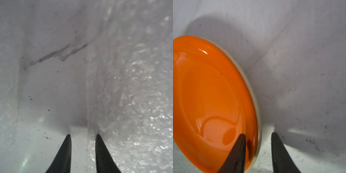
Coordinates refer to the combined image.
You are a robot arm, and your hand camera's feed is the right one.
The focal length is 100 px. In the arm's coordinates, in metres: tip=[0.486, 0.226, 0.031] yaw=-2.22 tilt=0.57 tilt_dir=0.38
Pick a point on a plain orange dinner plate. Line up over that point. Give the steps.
Plain orange dinner plate: pixel (202, 95)
Where the gripper would land: (257, 139)
Offset right in the picture ≈ -0.074 m
Offset up in the picture ≈ 0.031 m
Picture right, in the arm's axes = (cos(yaw), sin(yaw)) = (cos(-2.22), sin(-2.22)) = (-0.605, -0.797)
Picture up, in the arm's axes = (-sin(yaw), cos(yaw)) = (0.797, -0.605)
Move = offset right × picture right + offset up × picture up = -0.074 × (-0.605, -0.797) + 0.031 × (0.797, -0.605) = (0.069, 0.040) m
Goal = tip + move = (0.486, 0.226) + (0.069, 0.040) = (0.555, 0.266) m
Distance to move = √(0.069² + 0.040²) = 0.080 m
Already lined up (within 0.02 m)? 0.080 ≥ 0.02, so no
